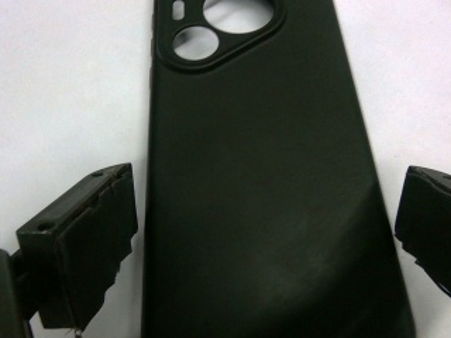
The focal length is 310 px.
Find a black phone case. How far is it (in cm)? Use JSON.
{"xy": [272, 262], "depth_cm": 9.0}
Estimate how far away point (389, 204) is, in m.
0.11
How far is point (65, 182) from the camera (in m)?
0.11
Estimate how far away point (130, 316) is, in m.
0.09
